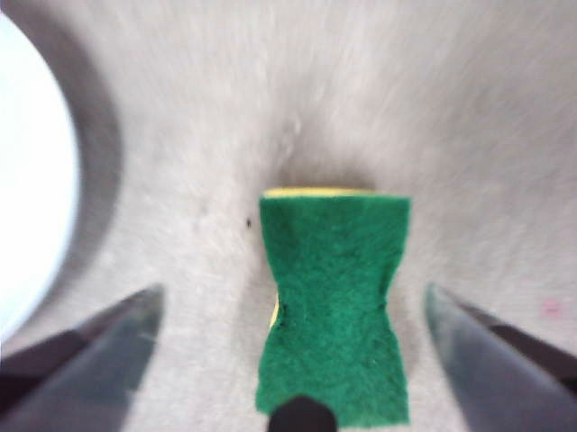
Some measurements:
Q: In the photo, is the plate seen at (39, 150) right or left of the sponge seen at (335, 240)?
A: left
Q: Which is it in the photo: is the plate seen at (39, 150) up or down from the sponge seen at (335, 240)?
A: up
